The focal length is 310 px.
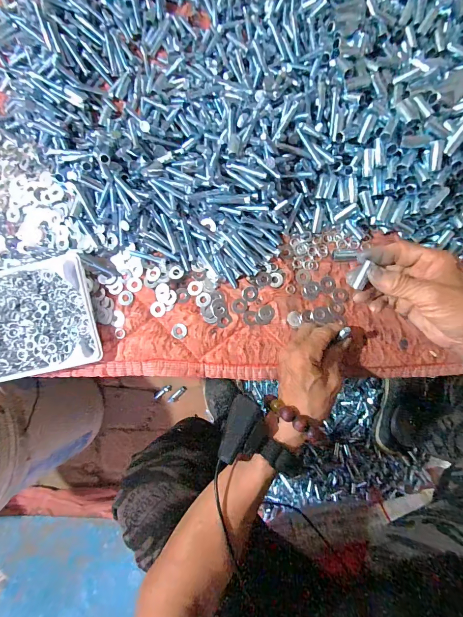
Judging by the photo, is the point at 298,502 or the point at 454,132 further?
the point at 298,502

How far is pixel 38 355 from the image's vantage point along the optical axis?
422 millimetres

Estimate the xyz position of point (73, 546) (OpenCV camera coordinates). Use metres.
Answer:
(-0.442, 0.670, 0.856)

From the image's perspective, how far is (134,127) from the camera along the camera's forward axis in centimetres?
42.4

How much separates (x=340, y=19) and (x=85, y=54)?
0.373m

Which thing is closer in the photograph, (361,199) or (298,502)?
(361,199)

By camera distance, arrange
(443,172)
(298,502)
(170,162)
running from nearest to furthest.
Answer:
1. (443,172)
2. (170,162)
3. (298,502)

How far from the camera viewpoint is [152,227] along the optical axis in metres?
0.424

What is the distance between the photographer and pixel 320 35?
0.407 metres

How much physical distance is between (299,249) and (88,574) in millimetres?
1049

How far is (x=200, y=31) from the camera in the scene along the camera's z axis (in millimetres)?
461

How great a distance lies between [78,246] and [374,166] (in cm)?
41.1

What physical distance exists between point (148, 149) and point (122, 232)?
12.2 cm

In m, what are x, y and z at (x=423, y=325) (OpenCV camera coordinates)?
(0.210, 0.019, 0.334)

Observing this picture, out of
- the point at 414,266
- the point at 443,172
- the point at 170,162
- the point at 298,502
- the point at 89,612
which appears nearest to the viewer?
the point at 414,266

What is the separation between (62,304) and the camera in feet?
1.400

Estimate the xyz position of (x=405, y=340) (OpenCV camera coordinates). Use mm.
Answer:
(234, 43, 410)

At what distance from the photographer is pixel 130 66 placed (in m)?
0.472

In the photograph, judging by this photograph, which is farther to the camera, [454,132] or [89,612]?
[89,612]

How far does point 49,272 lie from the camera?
0.428 m

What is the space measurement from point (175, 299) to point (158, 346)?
7.0cm

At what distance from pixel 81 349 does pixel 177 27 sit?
1.640 ft

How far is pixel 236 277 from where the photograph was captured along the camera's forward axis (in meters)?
0.426
